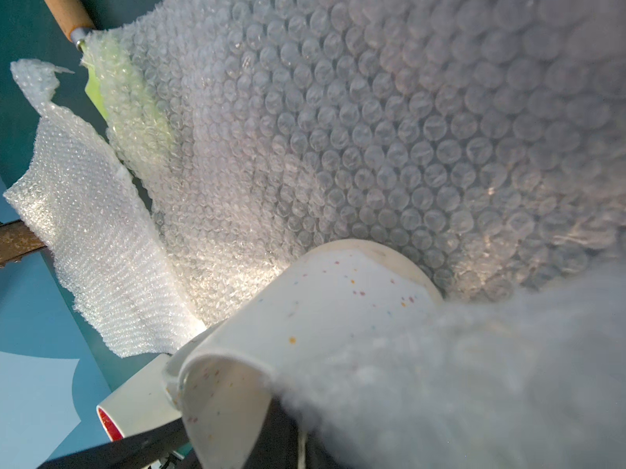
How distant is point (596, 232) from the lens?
97 millimetres

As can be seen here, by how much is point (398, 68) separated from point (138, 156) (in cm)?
19.9

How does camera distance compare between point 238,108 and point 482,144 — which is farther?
point 238,108

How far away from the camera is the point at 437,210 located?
0.117 metres

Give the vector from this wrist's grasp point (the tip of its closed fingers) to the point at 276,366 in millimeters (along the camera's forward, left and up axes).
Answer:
(-23, 4, 14)

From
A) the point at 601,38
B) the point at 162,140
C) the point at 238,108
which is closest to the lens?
the point at 601,38

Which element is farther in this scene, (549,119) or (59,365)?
(59,365)

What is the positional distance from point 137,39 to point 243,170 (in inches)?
4.37

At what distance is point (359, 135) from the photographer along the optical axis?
11.9 centimetres

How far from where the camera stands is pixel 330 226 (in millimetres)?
140

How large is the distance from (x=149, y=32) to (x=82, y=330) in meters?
0.666

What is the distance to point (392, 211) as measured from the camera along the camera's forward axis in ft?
0.412

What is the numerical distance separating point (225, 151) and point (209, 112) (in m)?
0.023

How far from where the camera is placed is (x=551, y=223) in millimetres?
101

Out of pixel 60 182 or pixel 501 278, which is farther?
pixel 60 182

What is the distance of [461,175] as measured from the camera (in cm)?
10.8

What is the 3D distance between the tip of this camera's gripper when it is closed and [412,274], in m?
0.061

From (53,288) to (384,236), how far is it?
2.451ft

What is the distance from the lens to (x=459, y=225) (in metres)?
0.116

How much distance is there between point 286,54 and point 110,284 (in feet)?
1.149

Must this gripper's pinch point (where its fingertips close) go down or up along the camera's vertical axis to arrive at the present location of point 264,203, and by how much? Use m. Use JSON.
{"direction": "up", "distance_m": 0.065}

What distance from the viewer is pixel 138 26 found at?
156 millimetres

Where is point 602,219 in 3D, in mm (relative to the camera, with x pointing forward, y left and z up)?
(95, -96, 5)

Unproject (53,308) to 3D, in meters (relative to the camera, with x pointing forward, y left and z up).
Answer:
(0.545, 0.574, -0.152)

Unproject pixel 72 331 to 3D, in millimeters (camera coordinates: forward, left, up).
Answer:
(567, 549, -205)

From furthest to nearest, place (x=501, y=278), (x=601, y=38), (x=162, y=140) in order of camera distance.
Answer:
(x=162, y=140), (x=501, y=278), (x=601, y=38)

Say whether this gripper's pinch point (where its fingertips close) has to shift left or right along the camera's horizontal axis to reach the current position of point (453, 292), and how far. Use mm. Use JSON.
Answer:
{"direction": "right", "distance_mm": 71}
